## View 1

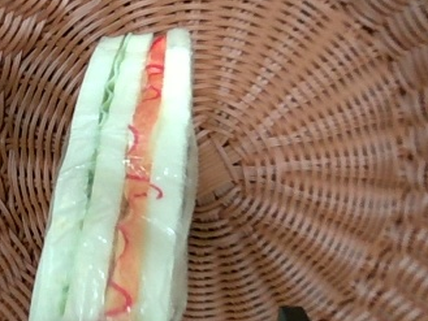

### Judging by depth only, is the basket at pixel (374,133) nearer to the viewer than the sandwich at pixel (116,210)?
No.

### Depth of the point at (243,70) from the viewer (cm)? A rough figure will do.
I'd say 26 cm.

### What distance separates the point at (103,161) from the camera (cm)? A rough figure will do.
Roughly 19 cm.

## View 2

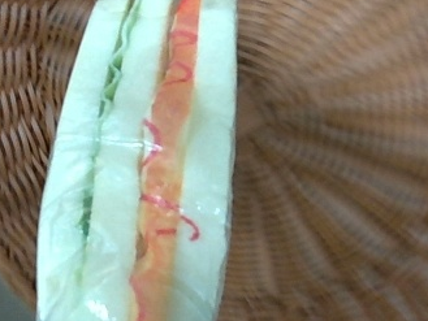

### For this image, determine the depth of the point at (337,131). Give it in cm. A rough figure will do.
Around 25 cm.

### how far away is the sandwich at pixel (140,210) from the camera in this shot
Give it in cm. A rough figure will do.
13 cm, roughly.

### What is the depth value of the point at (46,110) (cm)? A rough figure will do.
Close to 27 cm.

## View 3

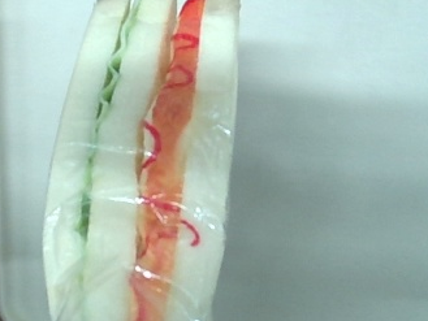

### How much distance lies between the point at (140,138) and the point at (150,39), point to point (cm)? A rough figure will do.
My estimate is 4 cm.

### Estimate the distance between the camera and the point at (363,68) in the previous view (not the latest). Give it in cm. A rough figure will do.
The point at (363,68) in the previous view (not the latest) sits about 24 cm away.

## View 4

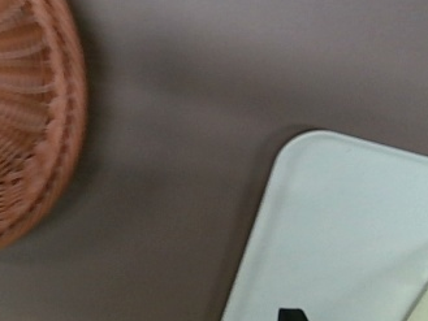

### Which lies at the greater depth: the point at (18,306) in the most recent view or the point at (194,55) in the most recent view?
The point at (18,306) in the most recent view is the more distant one.

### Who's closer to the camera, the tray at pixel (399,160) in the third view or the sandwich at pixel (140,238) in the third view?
The sandwich is nearer the lens.

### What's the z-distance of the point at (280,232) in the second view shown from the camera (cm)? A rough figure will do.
Roughly 27 cm.

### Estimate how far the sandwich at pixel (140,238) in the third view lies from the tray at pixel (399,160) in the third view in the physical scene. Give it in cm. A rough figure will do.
Close to 23 cm.

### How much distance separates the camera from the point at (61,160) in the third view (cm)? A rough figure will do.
The depth is 13 cm.

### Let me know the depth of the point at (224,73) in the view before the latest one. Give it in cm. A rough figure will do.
15 cm.

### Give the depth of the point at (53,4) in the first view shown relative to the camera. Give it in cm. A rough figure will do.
25 cm, roughly.

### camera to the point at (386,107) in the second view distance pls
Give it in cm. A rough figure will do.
Roughly 25 cm.

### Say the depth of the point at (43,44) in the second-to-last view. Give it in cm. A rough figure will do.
Roughly 29 cm.

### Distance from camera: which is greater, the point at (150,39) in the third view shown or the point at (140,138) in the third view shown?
It's the point at (150,39) in the third view shown.

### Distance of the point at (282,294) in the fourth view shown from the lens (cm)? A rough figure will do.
About 44 cm from the camera.

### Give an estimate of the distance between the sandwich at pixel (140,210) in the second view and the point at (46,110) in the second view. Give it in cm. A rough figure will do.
~17 cm

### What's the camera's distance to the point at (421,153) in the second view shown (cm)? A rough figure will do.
Around 25 cm.

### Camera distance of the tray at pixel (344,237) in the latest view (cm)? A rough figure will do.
42 cm, roughly.

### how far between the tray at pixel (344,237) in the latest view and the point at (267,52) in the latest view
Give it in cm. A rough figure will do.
approx 16 cm

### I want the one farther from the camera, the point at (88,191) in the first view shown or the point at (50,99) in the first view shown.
The point at (50,99) in the first view shown is the farther one.

